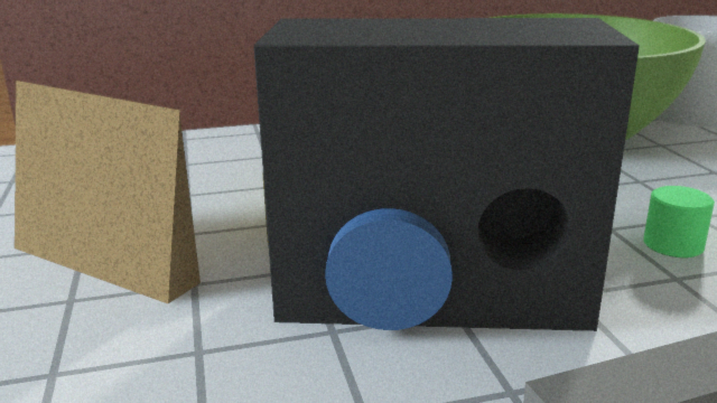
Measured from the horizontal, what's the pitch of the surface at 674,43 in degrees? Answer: 80
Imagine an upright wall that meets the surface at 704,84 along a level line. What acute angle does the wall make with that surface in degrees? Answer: 5
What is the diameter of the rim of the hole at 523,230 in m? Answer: 0.038
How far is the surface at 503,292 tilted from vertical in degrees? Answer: 0
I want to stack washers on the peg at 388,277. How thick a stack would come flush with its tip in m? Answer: 0.011
